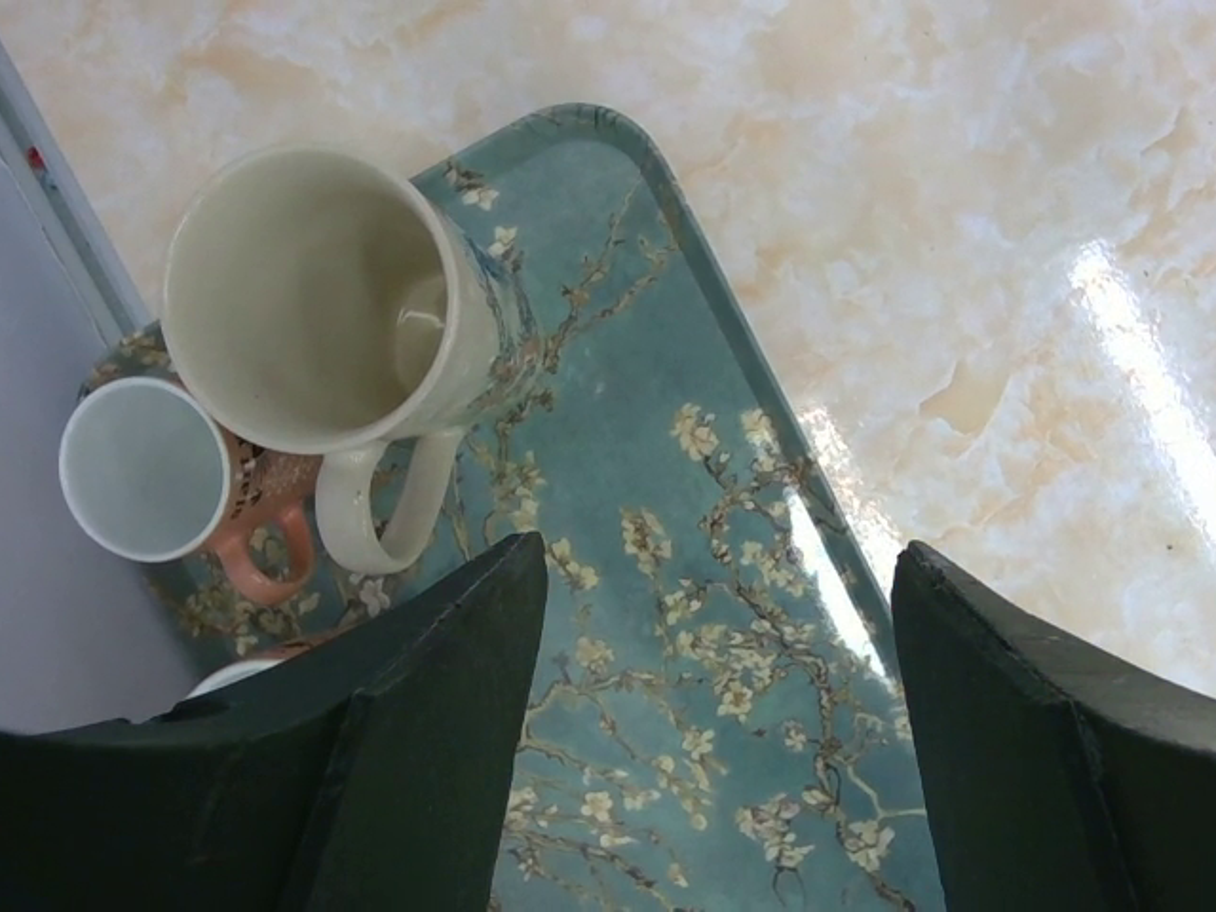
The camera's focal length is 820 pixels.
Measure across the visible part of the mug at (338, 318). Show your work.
Physical size ≈ 13.0 cm
Edges: (216, 174), (455, 456)
Size in pixels = sqrt((455 - 216)^2 + (456 - 174)^2) = 370 px
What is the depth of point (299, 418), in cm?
26.9
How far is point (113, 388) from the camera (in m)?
0.301
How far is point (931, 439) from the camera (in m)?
0.376
